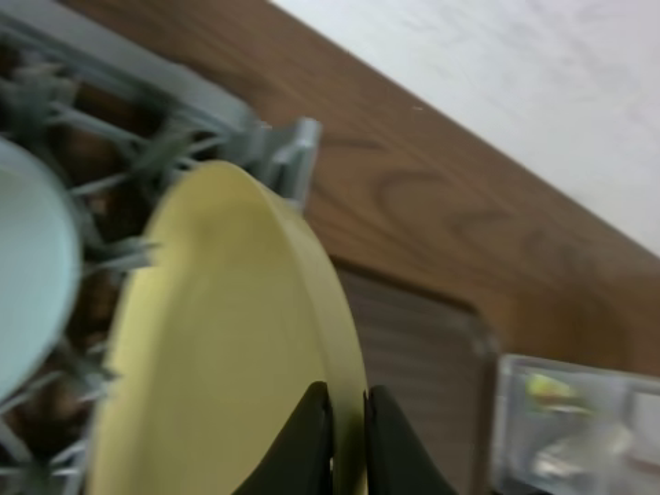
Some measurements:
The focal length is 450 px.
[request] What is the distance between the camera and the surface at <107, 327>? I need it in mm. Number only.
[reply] 247
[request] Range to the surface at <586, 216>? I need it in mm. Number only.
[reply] 612
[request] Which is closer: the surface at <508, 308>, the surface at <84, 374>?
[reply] surface at <84, 374>
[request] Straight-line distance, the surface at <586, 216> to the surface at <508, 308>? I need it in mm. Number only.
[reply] 238
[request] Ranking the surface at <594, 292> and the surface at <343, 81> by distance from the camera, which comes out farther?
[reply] surface at <594, 292>
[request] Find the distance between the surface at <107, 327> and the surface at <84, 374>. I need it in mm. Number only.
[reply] 27
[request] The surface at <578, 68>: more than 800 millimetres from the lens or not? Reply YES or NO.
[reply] NO
